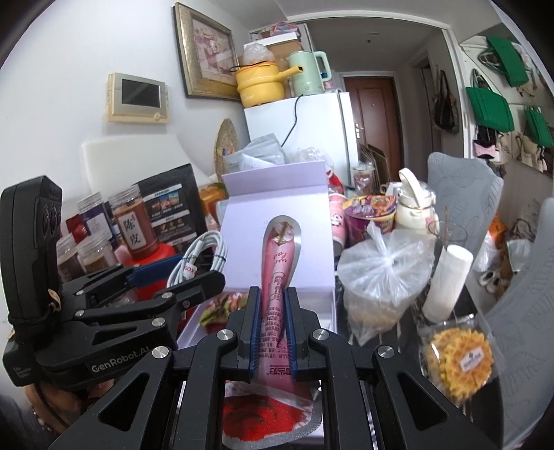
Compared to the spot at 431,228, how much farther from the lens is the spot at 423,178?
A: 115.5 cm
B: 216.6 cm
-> B
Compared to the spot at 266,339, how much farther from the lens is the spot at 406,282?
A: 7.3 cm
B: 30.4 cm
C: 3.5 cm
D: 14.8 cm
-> D
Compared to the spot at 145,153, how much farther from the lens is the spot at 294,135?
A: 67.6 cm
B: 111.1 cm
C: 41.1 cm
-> C
